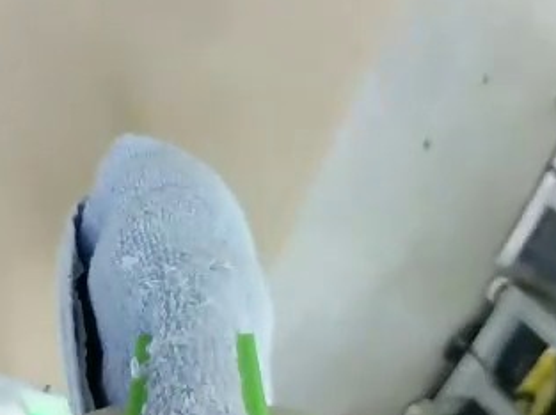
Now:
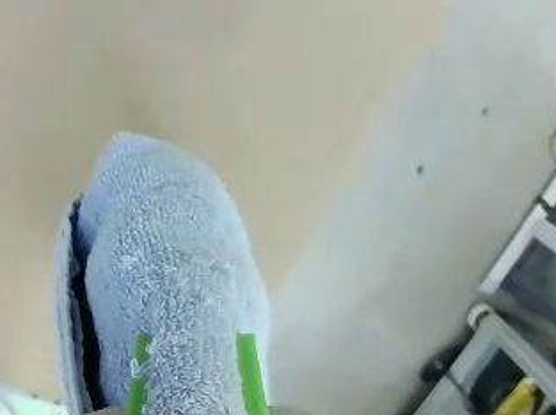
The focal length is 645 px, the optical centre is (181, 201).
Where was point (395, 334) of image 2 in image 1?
[414, 312]
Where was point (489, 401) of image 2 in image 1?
[514, 374]
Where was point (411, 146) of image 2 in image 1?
[414, 121]
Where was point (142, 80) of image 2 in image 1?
[112, 59]
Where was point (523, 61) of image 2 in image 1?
[519, 27]
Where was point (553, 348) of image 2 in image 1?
out of view
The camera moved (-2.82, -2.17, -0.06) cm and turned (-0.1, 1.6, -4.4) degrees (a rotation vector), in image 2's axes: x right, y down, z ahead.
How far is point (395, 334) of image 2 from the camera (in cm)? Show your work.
Same point in image 1: (414, 312)
Lens distortion: too large to triangulate
Estimated depth ≈ 189.0 cm
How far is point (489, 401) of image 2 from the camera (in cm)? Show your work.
Same point in image 1: (514, 374)
Lens distortion: too large to triangulate
Estimated depth ≈ 179.9 cm
